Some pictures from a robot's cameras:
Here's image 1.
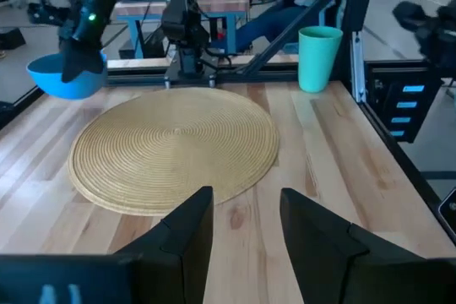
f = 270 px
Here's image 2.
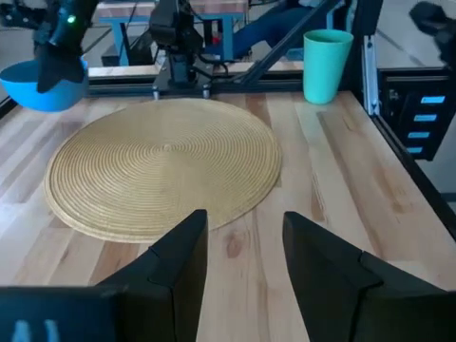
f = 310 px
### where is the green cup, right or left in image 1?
Right.

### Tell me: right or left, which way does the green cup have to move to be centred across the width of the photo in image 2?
Left.

